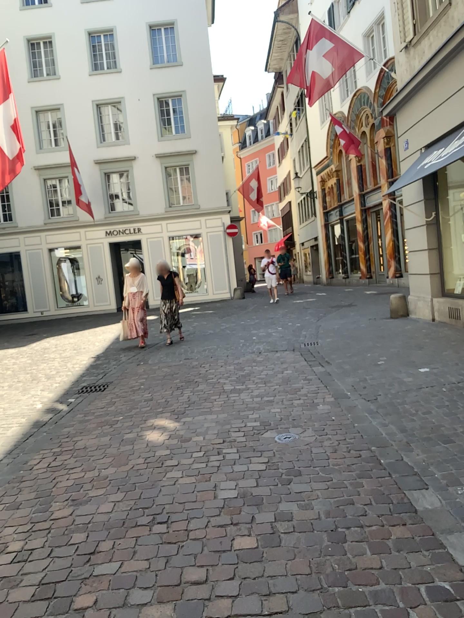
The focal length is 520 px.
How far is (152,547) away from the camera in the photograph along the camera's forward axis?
248 cm

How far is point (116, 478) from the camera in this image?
134 inches

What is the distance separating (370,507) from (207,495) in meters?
0.91

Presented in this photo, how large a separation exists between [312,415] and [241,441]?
80 centimetres

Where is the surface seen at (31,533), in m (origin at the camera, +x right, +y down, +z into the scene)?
(-1.09, 1.22, 2.81)

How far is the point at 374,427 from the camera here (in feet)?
13.0

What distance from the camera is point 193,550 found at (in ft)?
7.96

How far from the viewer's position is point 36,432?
4883mm

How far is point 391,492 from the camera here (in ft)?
9.47

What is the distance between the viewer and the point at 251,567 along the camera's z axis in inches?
89.0

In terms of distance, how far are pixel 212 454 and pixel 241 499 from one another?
781mm

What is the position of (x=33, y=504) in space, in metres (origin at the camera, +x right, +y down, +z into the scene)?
(-1.22, 1.21, 3.18)

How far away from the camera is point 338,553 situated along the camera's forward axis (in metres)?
2.33

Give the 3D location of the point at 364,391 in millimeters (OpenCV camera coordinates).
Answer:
(1252, 797, 4930)

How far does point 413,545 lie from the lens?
2.35 m
